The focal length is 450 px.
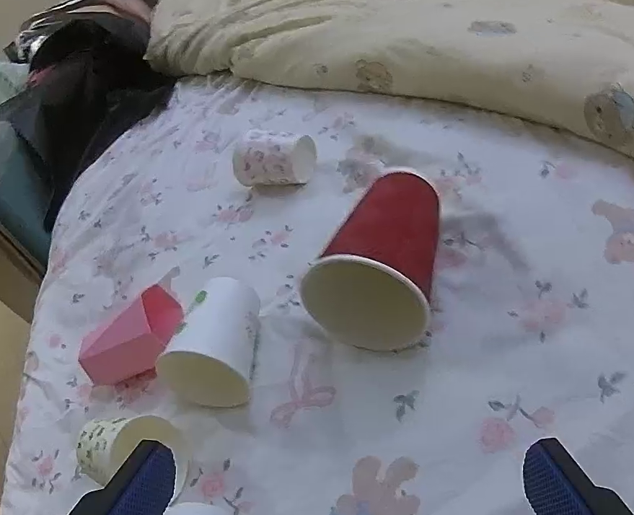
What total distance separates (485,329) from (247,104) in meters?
0.542

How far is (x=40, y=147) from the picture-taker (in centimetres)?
63.7

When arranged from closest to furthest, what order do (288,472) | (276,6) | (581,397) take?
(581,397) < (288,472) < (276,6)

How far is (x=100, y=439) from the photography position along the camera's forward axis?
0.853ft

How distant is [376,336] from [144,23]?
3.969ft

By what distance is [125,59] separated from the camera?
104.5 cm

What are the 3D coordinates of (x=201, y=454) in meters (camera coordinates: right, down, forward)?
(-0.087, 0.141, 0.296)

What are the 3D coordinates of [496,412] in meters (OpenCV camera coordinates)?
(0.105, 0.089, 0.234)

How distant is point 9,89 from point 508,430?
1.345 metres

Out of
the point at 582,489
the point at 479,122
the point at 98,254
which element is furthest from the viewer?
the point at 98,254

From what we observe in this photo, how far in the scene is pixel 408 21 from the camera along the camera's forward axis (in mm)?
476

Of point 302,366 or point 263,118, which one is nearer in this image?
point 302,366

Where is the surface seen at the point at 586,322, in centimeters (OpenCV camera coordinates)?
(17.0, 3.6, 24.1)

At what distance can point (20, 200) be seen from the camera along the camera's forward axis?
590 mm

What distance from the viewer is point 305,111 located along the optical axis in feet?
1.902

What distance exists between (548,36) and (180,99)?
71.9 cm

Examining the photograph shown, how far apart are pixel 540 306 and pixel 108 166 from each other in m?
0.699

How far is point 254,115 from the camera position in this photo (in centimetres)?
63.4

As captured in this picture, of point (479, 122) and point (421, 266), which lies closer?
point (421, 266)

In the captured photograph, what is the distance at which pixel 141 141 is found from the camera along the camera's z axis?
73.1 centimetres

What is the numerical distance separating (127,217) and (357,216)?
0.388 meters

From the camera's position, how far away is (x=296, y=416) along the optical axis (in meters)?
0.289
